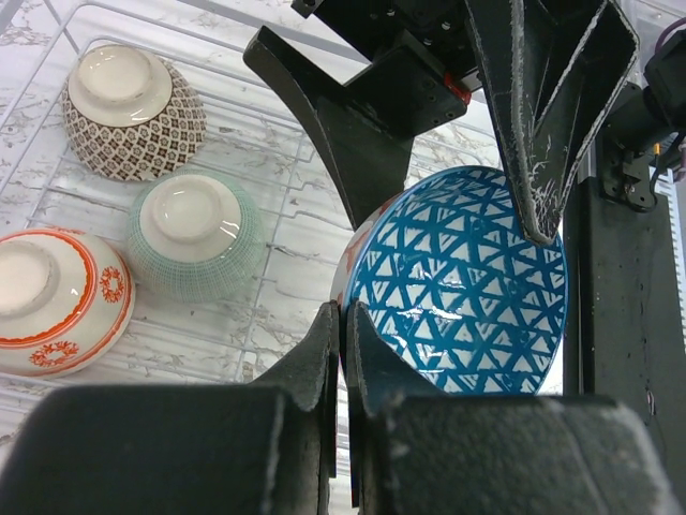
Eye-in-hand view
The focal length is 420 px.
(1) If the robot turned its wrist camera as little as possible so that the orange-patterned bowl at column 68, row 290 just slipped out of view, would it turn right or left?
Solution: Right.
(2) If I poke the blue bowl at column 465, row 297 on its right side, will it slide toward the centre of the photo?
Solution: Yes.
